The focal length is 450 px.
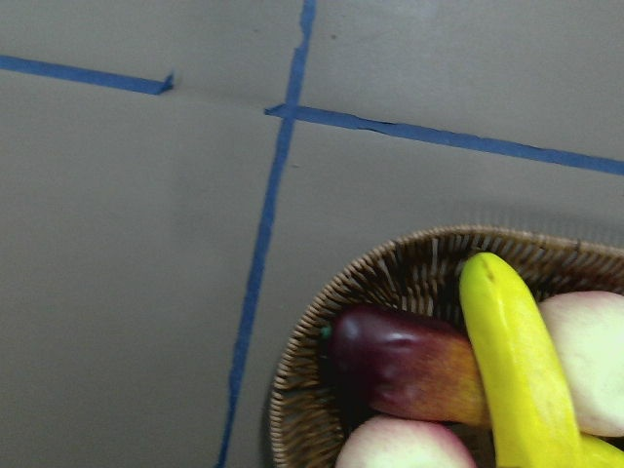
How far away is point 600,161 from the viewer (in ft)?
1.030

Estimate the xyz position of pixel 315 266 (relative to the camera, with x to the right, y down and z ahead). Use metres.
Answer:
(0.002, 0.024, 0.314)

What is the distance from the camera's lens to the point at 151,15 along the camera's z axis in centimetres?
32.0

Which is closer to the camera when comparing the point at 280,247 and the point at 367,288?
the point at 367,288

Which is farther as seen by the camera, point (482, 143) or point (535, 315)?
point (482, 143)

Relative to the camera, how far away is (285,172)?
316 mm

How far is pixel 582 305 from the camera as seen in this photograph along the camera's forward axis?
0.842 feet

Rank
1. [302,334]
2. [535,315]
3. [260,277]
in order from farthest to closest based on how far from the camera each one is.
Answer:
[260,277] > [302,334] > [535,315]

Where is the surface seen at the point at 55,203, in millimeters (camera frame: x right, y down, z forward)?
(-182, -21, 318)

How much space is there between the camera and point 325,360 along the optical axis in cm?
28.6

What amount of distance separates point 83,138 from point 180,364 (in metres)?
0.173

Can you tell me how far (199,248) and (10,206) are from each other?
0.138 metres

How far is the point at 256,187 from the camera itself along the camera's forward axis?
12.44 inches

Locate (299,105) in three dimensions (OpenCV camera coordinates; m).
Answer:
(-0.009, -0.089, 0.317)

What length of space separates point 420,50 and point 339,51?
57 millimetres

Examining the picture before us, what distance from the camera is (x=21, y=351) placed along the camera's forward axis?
0.316 meters

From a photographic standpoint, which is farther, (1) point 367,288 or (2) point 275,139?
(2) point 275,139

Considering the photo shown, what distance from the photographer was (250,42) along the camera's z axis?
318 millimetres

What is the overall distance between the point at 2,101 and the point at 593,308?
40.7 centimetres

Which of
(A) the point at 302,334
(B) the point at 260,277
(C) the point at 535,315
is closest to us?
(C) the point at 535,315

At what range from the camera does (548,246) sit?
0.268 meters

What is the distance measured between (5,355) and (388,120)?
31.6cm

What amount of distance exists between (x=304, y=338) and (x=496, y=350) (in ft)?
0.353
